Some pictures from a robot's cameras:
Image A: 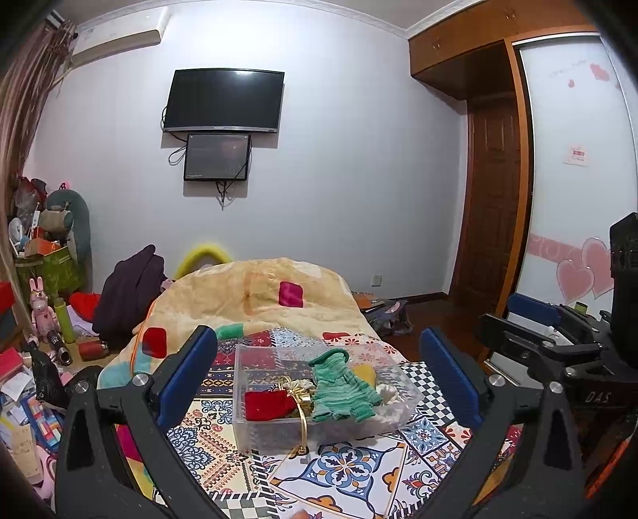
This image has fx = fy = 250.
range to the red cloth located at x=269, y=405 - 9.7 in.
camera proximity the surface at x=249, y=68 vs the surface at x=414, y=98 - The surface at x=249, y=68.
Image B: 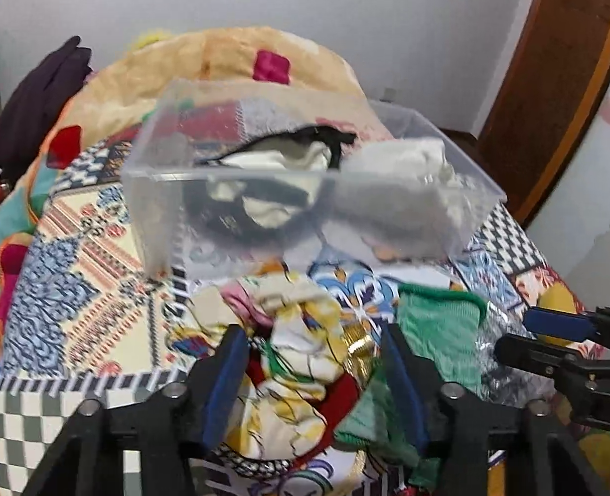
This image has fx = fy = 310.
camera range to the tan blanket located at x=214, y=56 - 21.5 in.
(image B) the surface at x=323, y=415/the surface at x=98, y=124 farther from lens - The surface at x=98, y=124.
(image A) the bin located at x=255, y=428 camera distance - 8.8 in.
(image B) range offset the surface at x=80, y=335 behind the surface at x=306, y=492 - 1.1 in.
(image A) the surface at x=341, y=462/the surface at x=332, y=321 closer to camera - The surface at x=341, y=462.
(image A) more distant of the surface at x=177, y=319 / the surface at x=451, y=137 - The surface at x=451, y=137.
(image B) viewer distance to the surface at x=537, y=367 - 4.7 in.
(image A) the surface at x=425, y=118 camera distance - 67.9 in.
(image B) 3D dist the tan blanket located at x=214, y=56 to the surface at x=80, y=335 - 24.4 in.
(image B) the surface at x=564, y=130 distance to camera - 48.6 in.
